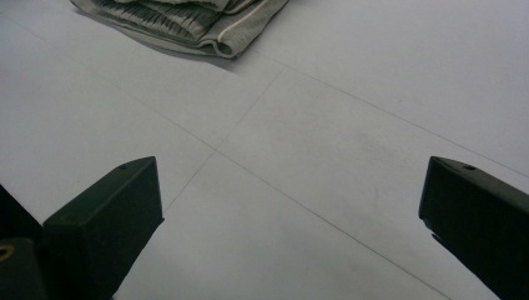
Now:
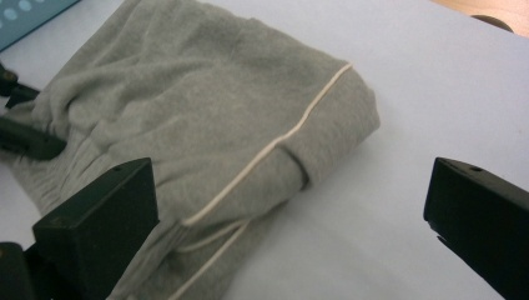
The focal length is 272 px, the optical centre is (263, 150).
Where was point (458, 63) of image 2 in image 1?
out of view
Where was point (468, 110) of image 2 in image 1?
out of view
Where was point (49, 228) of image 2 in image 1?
on the gripper
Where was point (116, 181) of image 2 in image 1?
on the gripper
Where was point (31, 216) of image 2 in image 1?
[112, 33]
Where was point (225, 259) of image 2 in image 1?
[256, 13]
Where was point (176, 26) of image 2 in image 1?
out of view
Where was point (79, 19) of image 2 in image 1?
out of view
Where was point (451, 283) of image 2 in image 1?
[398, 21]
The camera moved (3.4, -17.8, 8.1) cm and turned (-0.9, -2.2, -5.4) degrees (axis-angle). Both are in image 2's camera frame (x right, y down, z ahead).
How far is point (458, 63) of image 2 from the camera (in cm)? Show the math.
In image 1: out of view, so can't triangulate
Depth by eye ~ 20.7 cm
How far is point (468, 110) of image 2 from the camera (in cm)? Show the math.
In image 1: out of view, so can't triangulate
Depth by eye ~ 19.0 cm
